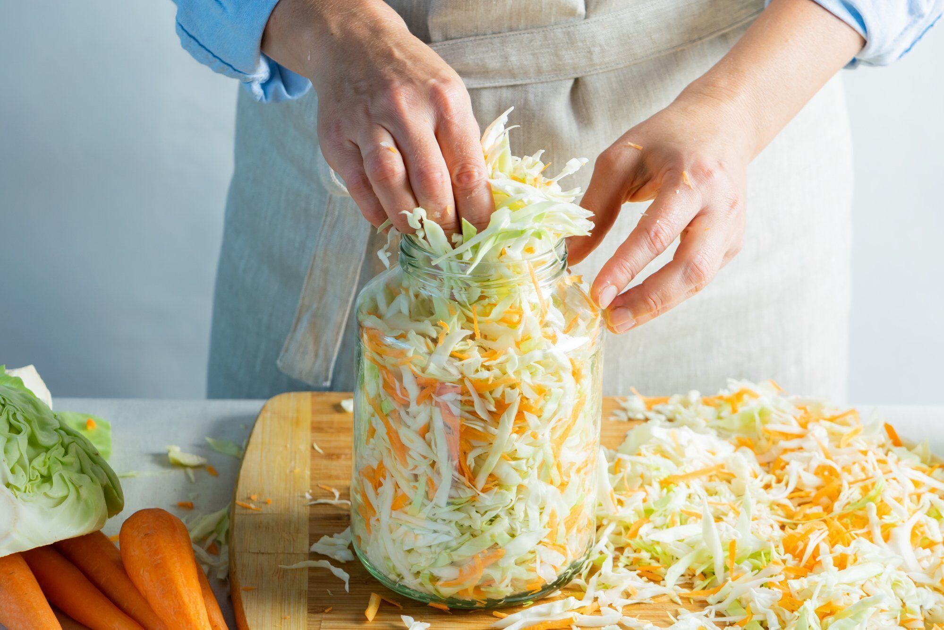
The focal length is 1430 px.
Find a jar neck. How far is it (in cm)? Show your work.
Position in the image: (482, 270)
Edges: (401, 264), (565, 270)
Span in pixels = sqrt((565 - 401)^2 + (270 - 264)^2) = 164 px
Actual span: about 8.5 cm
Distance = focal length * actual span / span in pixels = 1430 * 8.5 / 164 = 74.1 cm
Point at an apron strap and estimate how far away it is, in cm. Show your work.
Position in the image: (326, 296)
Edges: (305, 381), (350, 199)
Span in pixels = sqrt((350 - 305)^2 + (381 - 199)^2) = 187 px
Actual span: about 13.0 cm
Distance = focal length * actual span / span in pixels = 1430 * 13.0 / 187 = 99.4 cm
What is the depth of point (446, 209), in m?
0.715
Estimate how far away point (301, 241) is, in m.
1.076
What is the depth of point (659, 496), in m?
0.852
